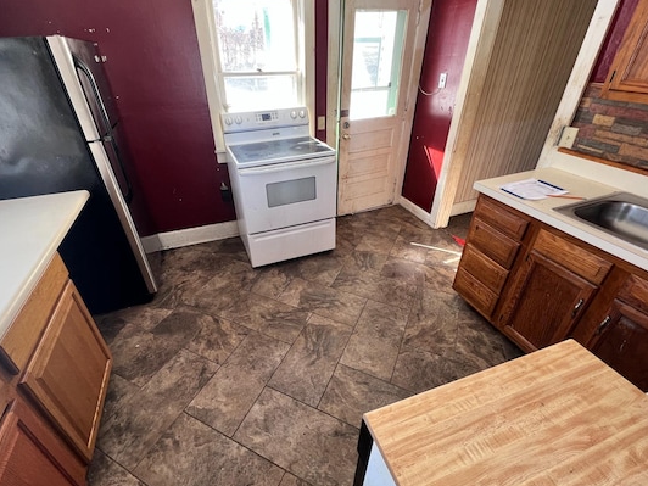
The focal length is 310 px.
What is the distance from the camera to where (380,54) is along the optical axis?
263 cm

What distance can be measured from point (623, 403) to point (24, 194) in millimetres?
2328

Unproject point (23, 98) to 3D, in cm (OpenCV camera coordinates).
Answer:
(-132, -64, 128)

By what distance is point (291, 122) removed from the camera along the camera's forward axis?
2498mm

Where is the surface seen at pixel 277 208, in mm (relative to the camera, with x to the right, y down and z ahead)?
(-343, -245, 2171)

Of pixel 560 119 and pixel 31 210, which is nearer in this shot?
pixel 31 210

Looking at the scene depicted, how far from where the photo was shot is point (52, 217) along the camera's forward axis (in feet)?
4.13

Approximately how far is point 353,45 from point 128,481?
302 centimetres

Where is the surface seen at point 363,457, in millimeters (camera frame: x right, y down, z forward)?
(82, 458, 662)

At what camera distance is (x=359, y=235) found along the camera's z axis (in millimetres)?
2880

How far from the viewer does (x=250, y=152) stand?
2.20 m

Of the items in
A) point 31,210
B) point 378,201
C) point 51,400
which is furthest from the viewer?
point 378,201

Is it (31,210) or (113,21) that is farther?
(113,21)

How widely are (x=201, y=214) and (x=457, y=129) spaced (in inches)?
88.6

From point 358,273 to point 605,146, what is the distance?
1.58 m

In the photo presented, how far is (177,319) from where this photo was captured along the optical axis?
76.0 inches

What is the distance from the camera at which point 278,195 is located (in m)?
2.13

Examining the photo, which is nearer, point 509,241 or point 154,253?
point 509,241

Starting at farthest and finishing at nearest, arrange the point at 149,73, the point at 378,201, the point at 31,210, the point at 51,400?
the point at 378,201
the point at 149,73
the point at 31,210
the point at 51,400

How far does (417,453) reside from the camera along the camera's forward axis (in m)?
0.56

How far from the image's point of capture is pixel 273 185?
2080 millimetres

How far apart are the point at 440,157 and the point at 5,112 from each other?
284cm

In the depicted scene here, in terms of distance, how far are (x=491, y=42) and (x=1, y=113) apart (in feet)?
9.42
